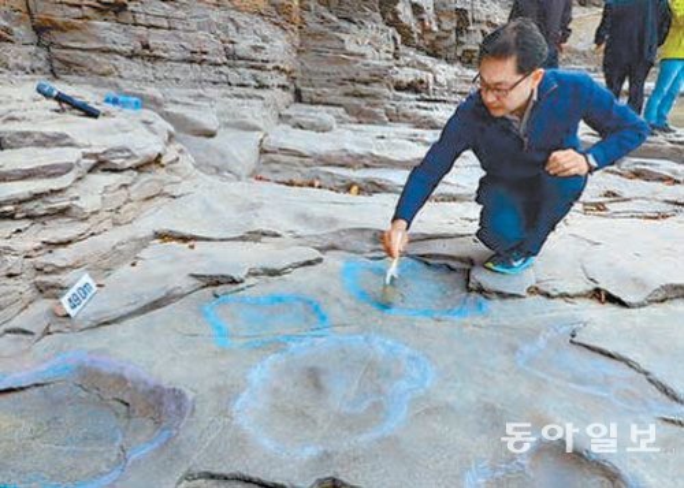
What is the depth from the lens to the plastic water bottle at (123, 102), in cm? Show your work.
Opposite edges: (104, 97), (142, 105)
True span across the view ≈ 31.6 cm
Span in pixels = √((142 - 104)² + (105 - 97)²) = 39 px
Focal length ≈ 560 px
Distance from the camera = focal length · true span / span in pixels = 560 · 31.6 / 39 = 453.7 cm
